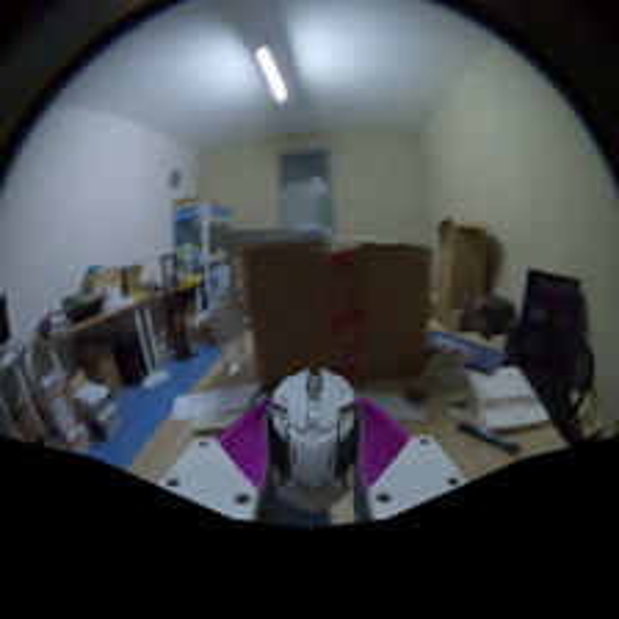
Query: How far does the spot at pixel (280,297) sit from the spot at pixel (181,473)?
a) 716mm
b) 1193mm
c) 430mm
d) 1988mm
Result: c
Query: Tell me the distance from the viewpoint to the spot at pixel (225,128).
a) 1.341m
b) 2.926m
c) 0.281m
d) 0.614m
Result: b
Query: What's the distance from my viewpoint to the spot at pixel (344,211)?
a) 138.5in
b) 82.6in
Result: a
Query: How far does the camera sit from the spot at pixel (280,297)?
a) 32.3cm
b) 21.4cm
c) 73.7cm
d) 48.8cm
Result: d
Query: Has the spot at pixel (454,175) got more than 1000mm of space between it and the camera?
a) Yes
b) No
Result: a
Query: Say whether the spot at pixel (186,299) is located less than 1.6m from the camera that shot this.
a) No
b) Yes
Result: a
